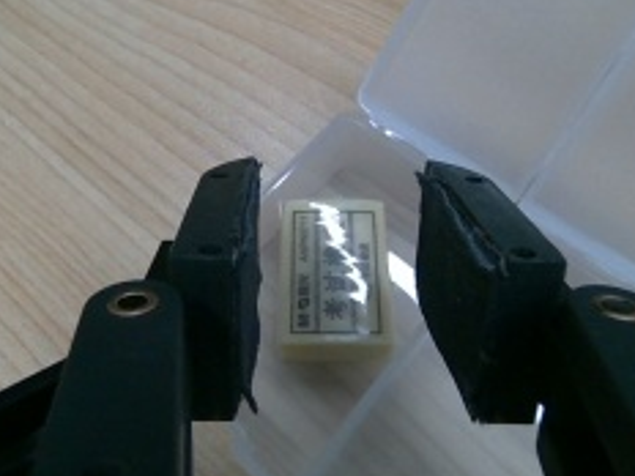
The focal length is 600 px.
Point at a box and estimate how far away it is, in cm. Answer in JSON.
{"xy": [625, 61], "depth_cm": 11.6}
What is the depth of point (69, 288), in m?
0.136
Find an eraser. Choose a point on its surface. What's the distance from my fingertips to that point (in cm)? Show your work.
Where the fingertips would meet: pixel (338, 225), depth ≈ 11.2 cm
Eraser: pixel (335, 321), depth ≈ 11.9 cm
Forward = object depth - fingertip depth = 11.9 - 11.2 = 0.7 cm
Right of the fingertips ≈ 0.0 cm
Down from the fingertips ≈ 2.0 cm
Distance = √(forward² + right² + down²) = √(0.7² + 0.0² + 2.0²) = 2.1 cm
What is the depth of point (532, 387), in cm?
7.7
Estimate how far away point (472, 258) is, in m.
0.078
